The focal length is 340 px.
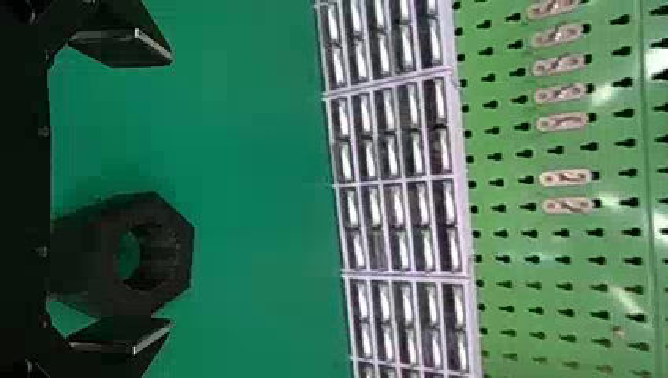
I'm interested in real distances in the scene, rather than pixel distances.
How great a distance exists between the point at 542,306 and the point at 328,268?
1.350ft

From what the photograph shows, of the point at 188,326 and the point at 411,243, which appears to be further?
the point at 411,243

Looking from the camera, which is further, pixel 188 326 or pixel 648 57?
pixel 648 57

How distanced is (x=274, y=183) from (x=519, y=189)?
456 millimetres

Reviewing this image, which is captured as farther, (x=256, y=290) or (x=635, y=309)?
(x=635, y=309)

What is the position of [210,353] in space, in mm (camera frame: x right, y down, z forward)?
(-130, 168, 352)

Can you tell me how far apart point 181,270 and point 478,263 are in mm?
579

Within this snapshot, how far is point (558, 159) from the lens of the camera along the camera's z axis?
0.600 m

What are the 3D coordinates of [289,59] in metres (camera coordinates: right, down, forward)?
(-0.073, -0.208, 0.530)

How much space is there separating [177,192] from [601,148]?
65.5 centimetres

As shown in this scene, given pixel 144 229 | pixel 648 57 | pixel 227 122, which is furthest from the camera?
pixel 648 57

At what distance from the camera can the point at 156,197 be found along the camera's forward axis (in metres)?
0.258

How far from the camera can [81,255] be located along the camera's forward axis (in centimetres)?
21.6

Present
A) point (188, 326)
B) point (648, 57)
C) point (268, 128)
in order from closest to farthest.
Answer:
1. point (188, 326)
2. point (268, 128)
3. point (648, 57)

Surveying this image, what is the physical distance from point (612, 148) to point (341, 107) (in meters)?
0.463

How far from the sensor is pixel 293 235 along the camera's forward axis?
50.8 cm

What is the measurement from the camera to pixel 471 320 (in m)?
0.562

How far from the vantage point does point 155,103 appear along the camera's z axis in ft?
1.040

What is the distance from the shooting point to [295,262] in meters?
0.505

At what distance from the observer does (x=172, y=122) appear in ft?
1.091

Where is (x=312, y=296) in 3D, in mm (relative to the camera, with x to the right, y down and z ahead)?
(-37, 168, 544)

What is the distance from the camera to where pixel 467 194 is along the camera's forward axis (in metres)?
0.632

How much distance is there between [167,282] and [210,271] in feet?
0.330
